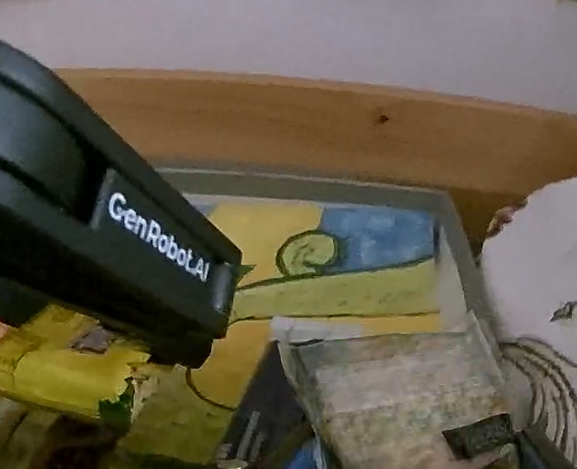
**Question:** Between the spot at pixel (317, 264) and the yellow packet at (59, 377), how far is it? A rough figure will do. Tell me briefly.
**Answer:** Looks like 197 mm.

**Question:** How far back from the lens is the yellow packet at (59, 377)? A rough figure will do. Tell me briefly.
**Answer:** About 158 mm from the camera.

**Question:** Find the depth of the spot at pixel (424, 1). A rough figure will do. Tell me briefly.
**Answer:** About 401 mm.

